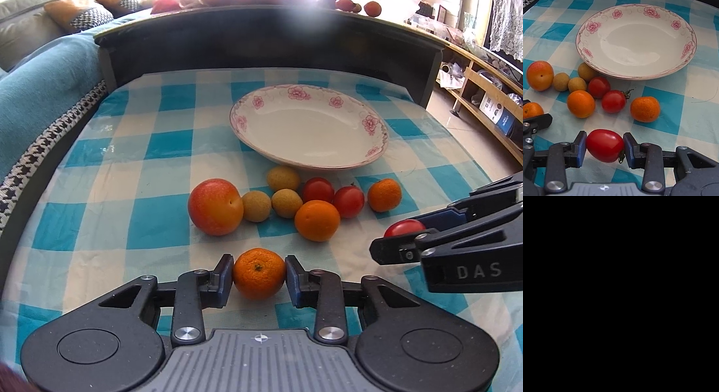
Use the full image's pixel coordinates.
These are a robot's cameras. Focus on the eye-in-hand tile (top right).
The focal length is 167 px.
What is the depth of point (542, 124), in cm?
18.7
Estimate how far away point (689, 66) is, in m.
0.226
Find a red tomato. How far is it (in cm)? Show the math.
Pixel: (605, 145)
Edge pixels: (605, 162), (605, 129)
Span in pixels = 162 - 129 = 33 px
Real span ≈ 2.7 cm
Depth = focal length × real span / span in pixels = 167 × 2.7 / 33 = 13.7 cm
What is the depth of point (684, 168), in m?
0.066
